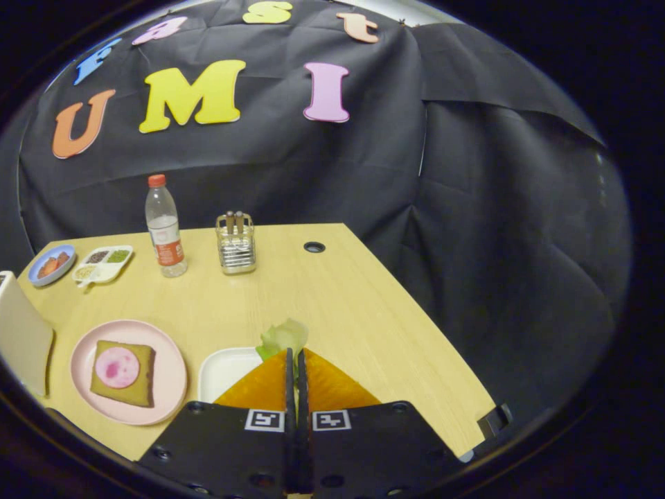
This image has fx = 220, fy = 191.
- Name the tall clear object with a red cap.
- A plastic bottle
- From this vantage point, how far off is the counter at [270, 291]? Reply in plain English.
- 399 millimetres or so.
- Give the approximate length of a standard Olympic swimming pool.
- 50 metres
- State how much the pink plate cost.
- The photo can't show what the pink plate cost.
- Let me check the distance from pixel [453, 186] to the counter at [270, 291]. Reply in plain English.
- Roughly 720 millimetres in a straight line.
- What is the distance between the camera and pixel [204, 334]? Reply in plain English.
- Its depth is about 274 millimetres.
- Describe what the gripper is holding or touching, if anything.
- The gripper's orange fingertips look closed together near a leafy green piece, but I can't tell for sure whether they're touching it.
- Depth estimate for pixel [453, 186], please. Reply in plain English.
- I'd estimate 691 millimetres.
